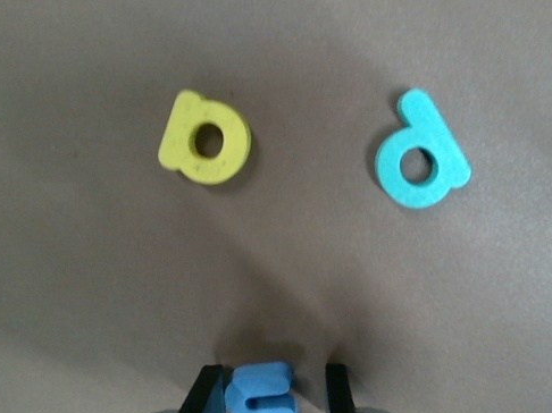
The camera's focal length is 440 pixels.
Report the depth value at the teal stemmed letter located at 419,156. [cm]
13.2
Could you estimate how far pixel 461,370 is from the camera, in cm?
14.6
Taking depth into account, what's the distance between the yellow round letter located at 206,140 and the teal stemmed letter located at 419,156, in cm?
6.6
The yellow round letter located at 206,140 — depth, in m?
0.139
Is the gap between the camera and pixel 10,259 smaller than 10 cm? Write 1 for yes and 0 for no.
0
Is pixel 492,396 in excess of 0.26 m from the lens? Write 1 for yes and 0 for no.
0
